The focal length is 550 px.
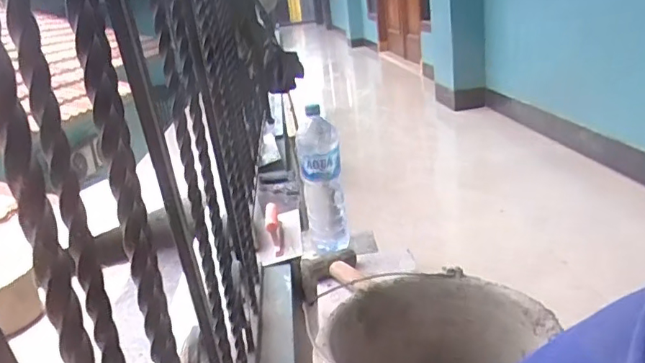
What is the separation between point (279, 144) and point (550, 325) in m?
1.592

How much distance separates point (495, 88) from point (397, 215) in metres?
1.032

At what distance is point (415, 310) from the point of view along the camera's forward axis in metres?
0.676

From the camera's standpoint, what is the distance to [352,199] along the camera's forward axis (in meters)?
1.649

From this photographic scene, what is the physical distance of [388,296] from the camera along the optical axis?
0.672 metres

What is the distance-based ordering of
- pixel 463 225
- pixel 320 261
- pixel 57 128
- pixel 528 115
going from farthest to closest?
pixel 528 115
pixel 463 225
pixel 320 261
pixel 57 128

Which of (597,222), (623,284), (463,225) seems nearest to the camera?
(623,284)

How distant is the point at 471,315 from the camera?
66.5 cm

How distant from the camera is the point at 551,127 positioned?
83.80 inches

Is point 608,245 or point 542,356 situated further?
point 608,245

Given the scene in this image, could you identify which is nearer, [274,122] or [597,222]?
[597,222]

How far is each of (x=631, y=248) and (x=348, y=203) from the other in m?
0.744

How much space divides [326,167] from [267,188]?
0.566 m

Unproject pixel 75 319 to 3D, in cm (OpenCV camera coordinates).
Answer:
(-11.0, 6.2, 24.6)

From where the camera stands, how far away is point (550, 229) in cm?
131.4

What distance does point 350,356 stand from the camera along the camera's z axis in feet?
2.215

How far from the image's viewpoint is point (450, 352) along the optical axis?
66.9cm

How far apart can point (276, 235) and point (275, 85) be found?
1504mm

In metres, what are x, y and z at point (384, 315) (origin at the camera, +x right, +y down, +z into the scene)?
(0.075, 0.162, 0.669)

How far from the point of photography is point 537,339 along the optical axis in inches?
23.51

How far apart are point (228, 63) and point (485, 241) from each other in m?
0.740

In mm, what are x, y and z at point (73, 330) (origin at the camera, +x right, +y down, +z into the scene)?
(-111, 67, 246)

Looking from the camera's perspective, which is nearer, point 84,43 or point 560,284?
point 84,43
